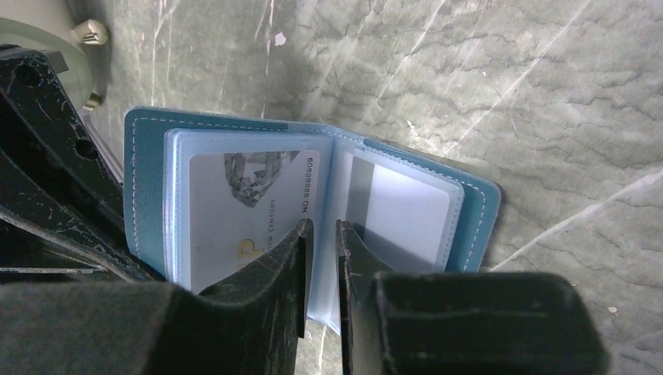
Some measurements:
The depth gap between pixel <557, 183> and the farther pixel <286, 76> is 7.4 cm.
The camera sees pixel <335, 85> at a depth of 14.8 cm.
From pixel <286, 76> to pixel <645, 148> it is 14.2 cm.
